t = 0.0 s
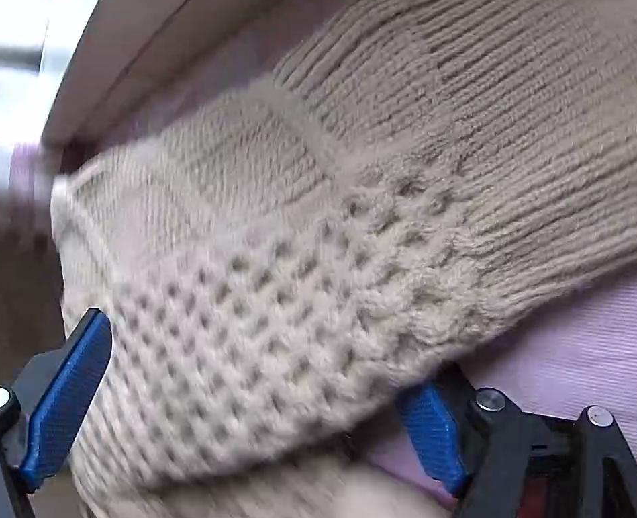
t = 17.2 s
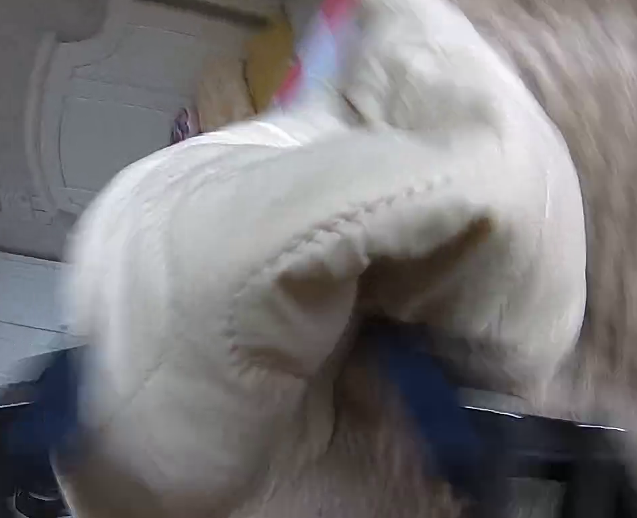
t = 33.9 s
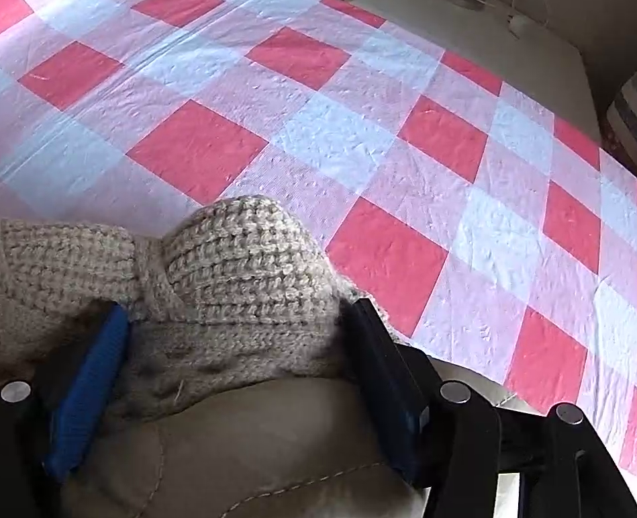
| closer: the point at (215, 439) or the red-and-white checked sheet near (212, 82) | the point at (215, 439) |
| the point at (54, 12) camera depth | 24 cm |
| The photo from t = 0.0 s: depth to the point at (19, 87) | 45 cm |
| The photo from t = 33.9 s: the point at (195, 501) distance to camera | 8 cm |
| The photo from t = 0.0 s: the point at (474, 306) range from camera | 9 cm |
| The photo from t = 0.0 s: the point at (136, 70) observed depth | 22 cm |
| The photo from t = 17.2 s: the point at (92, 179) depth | 152 cm |
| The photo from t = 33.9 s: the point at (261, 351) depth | 11 cm |
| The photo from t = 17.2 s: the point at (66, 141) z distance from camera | 130 cm |
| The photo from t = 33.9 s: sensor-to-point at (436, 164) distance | 24 cm |
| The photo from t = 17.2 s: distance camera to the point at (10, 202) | 162 cm |
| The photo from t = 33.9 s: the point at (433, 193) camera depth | 23 cm |
